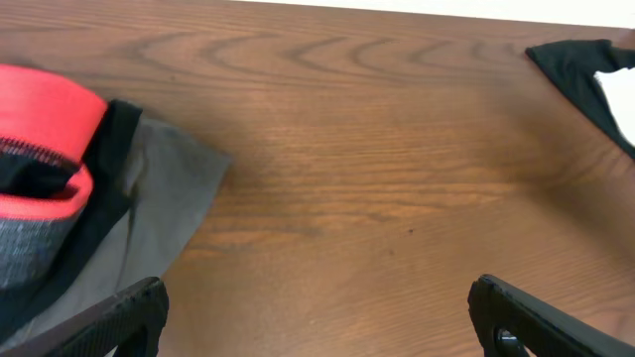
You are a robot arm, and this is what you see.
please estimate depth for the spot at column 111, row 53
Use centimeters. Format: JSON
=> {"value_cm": 36.7}
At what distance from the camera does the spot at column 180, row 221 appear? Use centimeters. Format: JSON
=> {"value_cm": 29.8}
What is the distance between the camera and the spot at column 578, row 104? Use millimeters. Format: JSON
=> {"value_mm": 582}
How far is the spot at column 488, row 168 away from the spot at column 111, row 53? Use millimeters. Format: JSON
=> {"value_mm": 505}
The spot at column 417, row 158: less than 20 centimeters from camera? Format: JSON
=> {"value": false}
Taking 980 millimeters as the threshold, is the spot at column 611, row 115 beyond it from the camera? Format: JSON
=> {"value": false}
